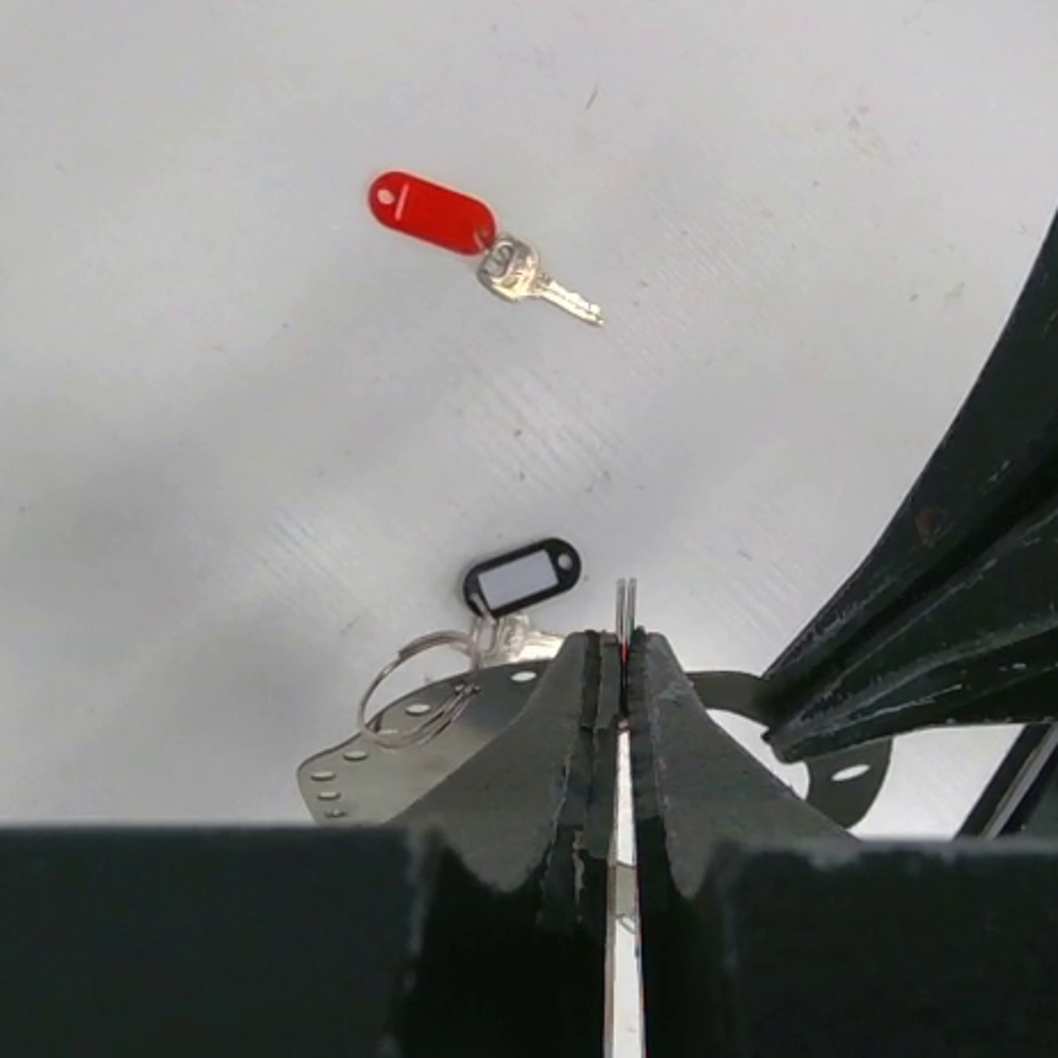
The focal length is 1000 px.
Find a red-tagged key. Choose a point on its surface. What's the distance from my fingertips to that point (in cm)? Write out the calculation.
Where the fingertips would meet: at (625, 654), depth ≈ 14.9 cm
Red-tagged key: at (424, 211), depth ≈ 37.7 cm
Ahead = object depth − fingertip depth = 37.7 − 14.9 = 22.8 cm
Right of the fingertips ≈ -7.9 cm
Down from the fingertips ≈ -13.9 cm
Total distance = √(ahead² + right² + down²) = √(22.8² + (-7.9)² + (-13.9)²) = 27.8 cm
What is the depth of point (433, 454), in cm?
37.5
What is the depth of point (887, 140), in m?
0.465
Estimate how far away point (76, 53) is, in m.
0.336
